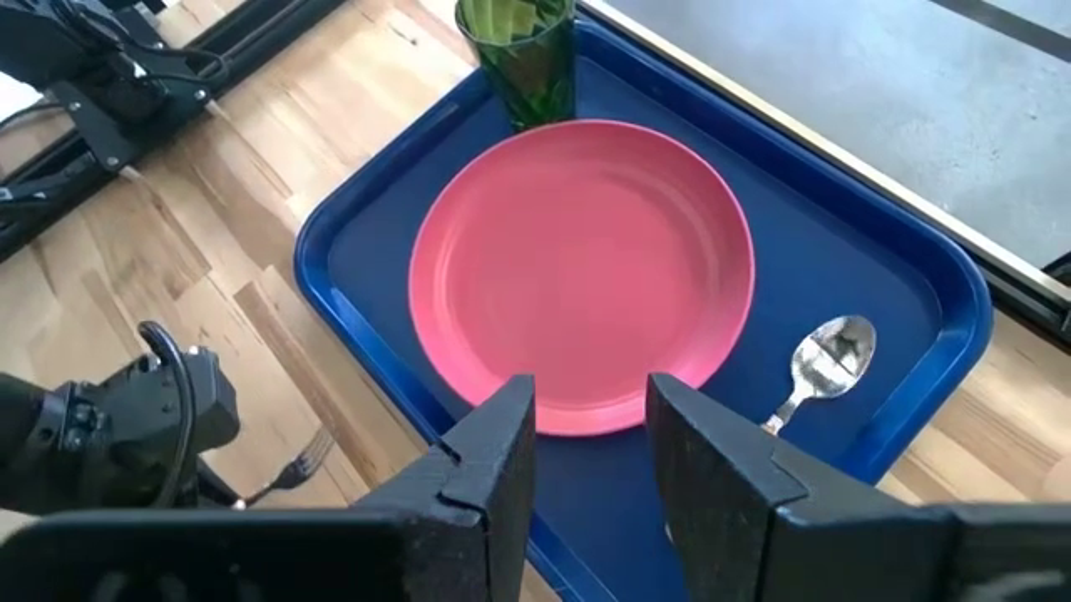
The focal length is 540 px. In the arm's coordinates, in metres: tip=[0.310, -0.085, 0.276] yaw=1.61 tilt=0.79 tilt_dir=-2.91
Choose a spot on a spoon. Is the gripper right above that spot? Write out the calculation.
Spoon: pixel (834, 352)
Spot straight below the gripper: (643, 497)
Error right in the picture ≈ 0.134 m
Error up in the picture ≈ 0.090 m
Picture right, in the arm's axes = (cos(yaw), sin(yaw)) = (cos(1.61), sin(1.61)) = (-0.039, 0.999)
Picture up, in the arm's axes = (-sin(yaw), cos(yaw)) = (-0.999, -0.039)
Move = error right × picture right + error up × picture up = 0.134 × (-0.039, 0.999) + 0.090 × (-0.999, -0.039) = (-0.095, 0.130) m
Target = tip + move = (0.310, -0.085) + (-0.095, 0.130) = (0.215, 0.045) m
Distance to move = √((-0.095)² + 0.130²) = 0.161 m
Lined up (within 0.02 m)? 0.161 ≥ 0.02, so no
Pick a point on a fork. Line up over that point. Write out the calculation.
Fork: pixel (307, 462)
Spot straight below the gripper: (643, 497)
Error right in the picture ≈ -0.252 m
Error up in the picture ≈ 0.027 m
Picture right, in the arm's axes = (cos(yaw), sin(yaw)) = (cos(1.61), sin(1.61)) = (-0.039, 0.999)
Picture up, in the arm's axes = (-sin(yaw), cos(yaw)) = (-0.999, -0.039)
Move = error right × picture right + error up × picture up = -0.252 × (-0.039, 0.999) + 0.027 × (-0.999, -0.039) = (-0.017, -0.253) m
Target = tip + move = (0.310, -0.085) + (-0.017, -0.253) = (0.293, -0.338) m
Distance to move = √((-0.017)² + (-0.253)²) = 0.254 m
Already lined up (within 0.02 m)? 0.254 ≥ 0.02, so no
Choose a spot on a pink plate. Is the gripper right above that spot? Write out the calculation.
Pink plate: pixel (581, 270)
Spot straight below the gripper: (643, 497)
Error right in the picture ≈ -0.036 m
Error up in the picture ≈ 0.168 m
Picture right, in the arm's axes = (cos(yaw), sin(yaw)) = (cos(1.61), sin(1.61)) = (-0.039, 0.999)
Picture up, in the arm's axes = (-sin(yaw), cos(yaw)) = (-0.999, -0.039)
Move = error right × picture right + error up × picture up = -0.036 × (-0.039, 0.999) + 0.168 × (-0.999, -0.039) = (-0.166, -0.043) m
Target = tip + move = (0.310, -0.085) + (-0.166, -0.043) = (0.144, -0.128) m
Distance to move = √((-0.166)² + (-0.043)²) = 0.171 m
Lined up (within 0.02 m)? 0.171 ≥ 0.02, so no
